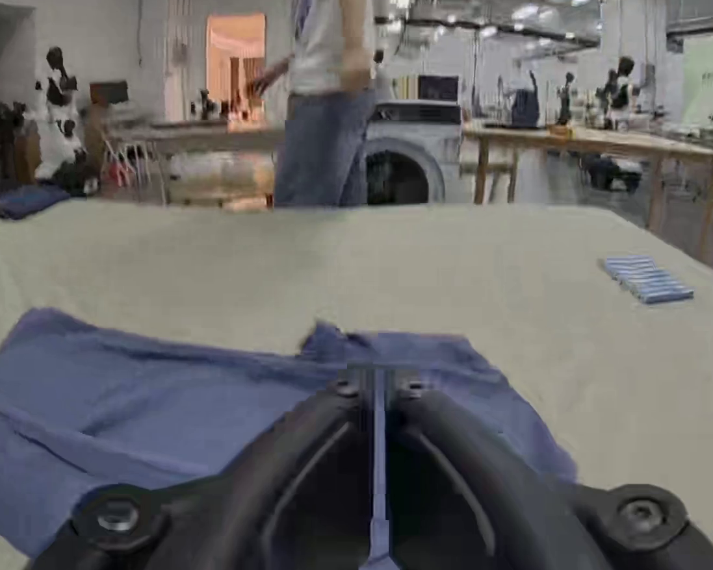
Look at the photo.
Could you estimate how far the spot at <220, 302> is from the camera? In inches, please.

Maybe 21.8 in.

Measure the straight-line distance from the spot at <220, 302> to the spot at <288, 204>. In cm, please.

They're about 63.9 cm apart.

